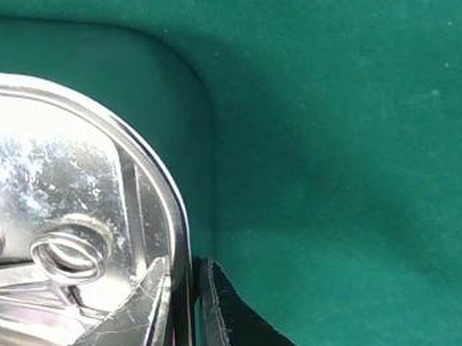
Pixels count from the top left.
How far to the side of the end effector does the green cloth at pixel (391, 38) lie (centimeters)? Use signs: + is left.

-4.4

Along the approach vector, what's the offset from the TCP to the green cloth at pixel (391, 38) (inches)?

0.6

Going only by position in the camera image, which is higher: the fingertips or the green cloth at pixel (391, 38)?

the green cloth at pixel (391, 38)

